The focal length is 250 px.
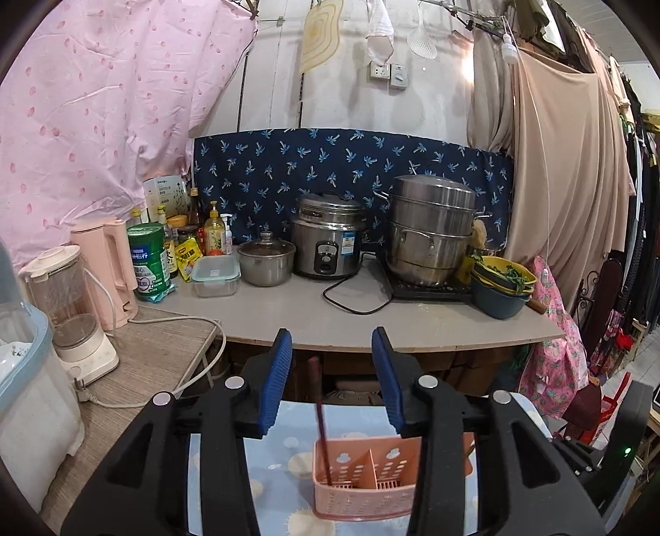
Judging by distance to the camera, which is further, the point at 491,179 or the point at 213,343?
the point at 491,179

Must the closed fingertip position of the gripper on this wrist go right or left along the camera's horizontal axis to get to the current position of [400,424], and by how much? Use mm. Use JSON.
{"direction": "right", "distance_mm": 22}

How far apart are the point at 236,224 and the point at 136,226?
52.8 centimetres

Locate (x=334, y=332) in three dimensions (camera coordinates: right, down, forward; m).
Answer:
(0.010, 0.153, 0.585)

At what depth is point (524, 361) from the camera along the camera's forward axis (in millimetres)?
718

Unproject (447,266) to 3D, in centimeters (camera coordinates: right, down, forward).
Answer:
(35.8, -0.1, 71.9)

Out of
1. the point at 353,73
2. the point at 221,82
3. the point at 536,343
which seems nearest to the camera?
the point at 536,343

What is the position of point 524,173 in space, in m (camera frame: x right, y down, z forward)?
(0.841, -0.408, 0.806)

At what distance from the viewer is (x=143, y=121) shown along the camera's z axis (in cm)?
56.9

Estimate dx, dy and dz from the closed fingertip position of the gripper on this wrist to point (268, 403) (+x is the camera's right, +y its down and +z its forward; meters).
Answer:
(-0.021, 0.011, -0.055)

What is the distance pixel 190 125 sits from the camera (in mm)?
797

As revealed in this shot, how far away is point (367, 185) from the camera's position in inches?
38.62

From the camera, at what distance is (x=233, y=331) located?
549mm

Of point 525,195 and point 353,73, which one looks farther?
point 353,73

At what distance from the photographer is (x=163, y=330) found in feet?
1.526

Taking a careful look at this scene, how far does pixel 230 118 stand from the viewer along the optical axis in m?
0.964

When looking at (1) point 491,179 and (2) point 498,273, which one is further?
(1) point 491,179

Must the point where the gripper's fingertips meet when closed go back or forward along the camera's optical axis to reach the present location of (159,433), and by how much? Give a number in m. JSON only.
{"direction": "back", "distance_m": 0.083}

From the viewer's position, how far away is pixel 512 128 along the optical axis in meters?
0.808

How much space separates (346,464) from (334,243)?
628 mm

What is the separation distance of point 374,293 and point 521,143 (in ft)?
3.060

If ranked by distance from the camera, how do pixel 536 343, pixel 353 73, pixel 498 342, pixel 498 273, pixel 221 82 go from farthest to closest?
pixel 353 73 > pixel 221 82 > pixel 536 343 > pixel 498 273 > pixel 498 342

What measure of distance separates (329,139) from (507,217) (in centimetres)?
84.2

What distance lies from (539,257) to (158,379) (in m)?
1.447

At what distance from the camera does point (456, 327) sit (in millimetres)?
623

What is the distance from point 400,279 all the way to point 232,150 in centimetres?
84.7

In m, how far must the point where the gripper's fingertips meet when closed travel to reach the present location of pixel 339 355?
0.574
